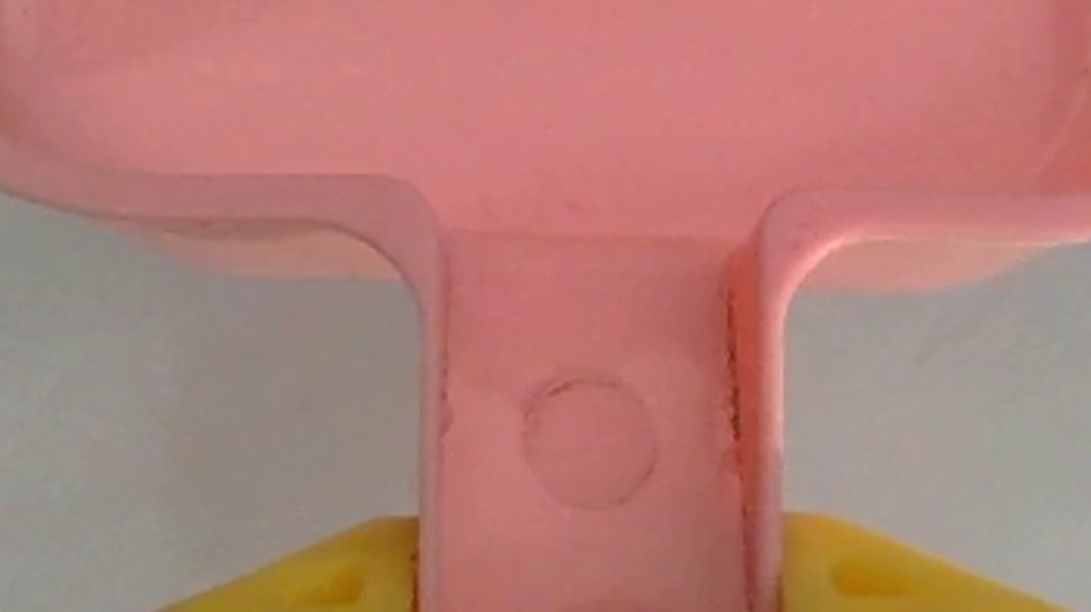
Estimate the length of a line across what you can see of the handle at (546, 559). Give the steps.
Physical size ≈ 2.3 cm
Edges: (421, 559), (766, 559)
Size in the image = 766 - 421 = 345 px
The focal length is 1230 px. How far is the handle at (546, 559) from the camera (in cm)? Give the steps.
Distance = focal length * physical size / size in the image = 1230 * 2.3 / 345 = 8.2 cm
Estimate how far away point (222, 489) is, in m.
0.24
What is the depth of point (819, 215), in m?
0.09
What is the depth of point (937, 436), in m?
0.27
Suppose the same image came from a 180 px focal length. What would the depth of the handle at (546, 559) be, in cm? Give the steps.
Distance = focal length * physical size / size in the image = 180 * 2.3 / 345 = 1.2 cm
